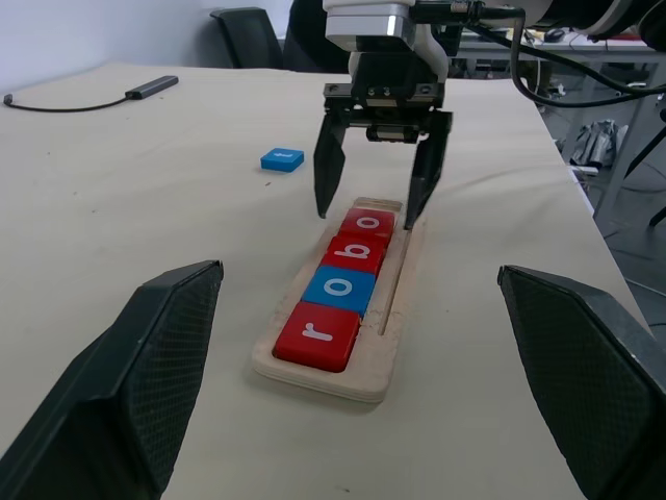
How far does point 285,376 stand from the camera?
17.9 centimetres

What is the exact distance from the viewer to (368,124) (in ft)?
0.86

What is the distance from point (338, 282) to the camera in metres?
0.22

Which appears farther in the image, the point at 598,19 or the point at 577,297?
the point at 598,19

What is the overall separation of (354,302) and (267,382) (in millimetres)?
58

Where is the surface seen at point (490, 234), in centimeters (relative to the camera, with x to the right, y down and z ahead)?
(10.5, -1.2, 27.5)

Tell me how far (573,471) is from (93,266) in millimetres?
266

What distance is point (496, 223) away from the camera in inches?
11.36

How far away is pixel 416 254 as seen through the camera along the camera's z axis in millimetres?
252

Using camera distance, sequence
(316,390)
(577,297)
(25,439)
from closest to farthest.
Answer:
(25,439), (577,297), (316,390)

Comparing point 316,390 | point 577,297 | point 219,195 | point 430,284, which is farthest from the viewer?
point 219,195

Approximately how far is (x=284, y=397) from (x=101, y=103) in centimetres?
56.7

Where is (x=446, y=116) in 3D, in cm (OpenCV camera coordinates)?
(6.9, -8.3, 24.9)

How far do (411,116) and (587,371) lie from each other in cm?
20.9

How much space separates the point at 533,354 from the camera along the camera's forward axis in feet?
0.29

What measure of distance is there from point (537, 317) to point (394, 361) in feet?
0.36

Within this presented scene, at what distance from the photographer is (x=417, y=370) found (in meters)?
0.18

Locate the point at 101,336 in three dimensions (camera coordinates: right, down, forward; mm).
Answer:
(-37, 14, 66)

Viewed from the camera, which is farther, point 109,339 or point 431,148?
point 431,148

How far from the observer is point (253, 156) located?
0.41m

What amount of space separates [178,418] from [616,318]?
7.8 centimetres

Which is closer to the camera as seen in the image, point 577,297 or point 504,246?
point 577,297

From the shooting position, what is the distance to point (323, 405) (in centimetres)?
17.2
